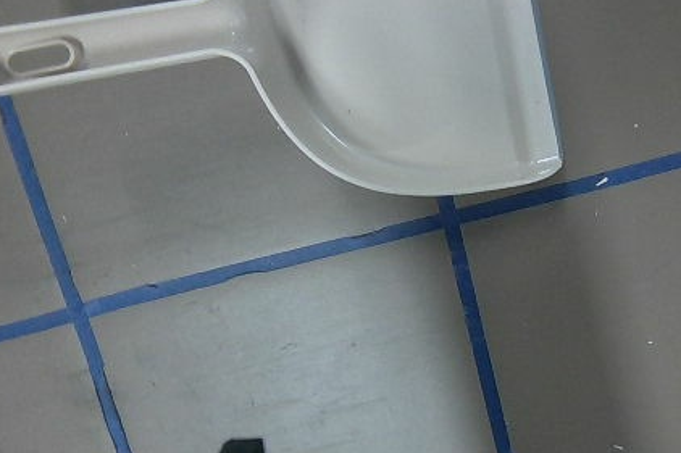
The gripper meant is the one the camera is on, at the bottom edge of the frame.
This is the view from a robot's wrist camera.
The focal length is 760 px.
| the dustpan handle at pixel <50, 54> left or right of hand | Left. |
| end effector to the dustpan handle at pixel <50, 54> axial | 21.8 centimetres. |
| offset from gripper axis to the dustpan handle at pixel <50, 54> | Left by 20.1 centimetres, then up by 9.4 centimetres. |
